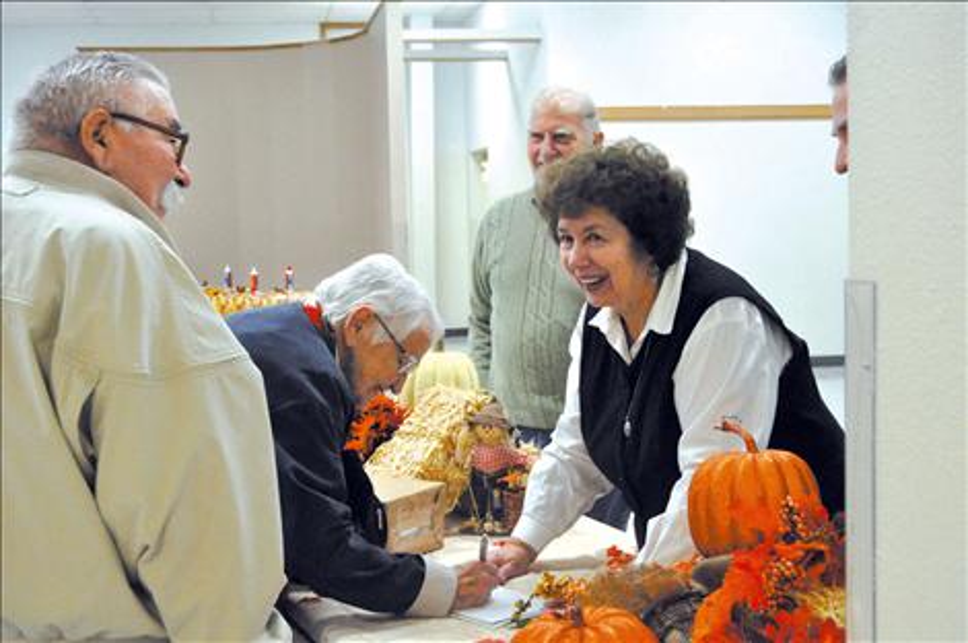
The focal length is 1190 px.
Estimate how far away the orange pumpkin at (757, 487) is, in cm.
171.9
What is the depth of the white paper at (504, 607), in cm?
211.5
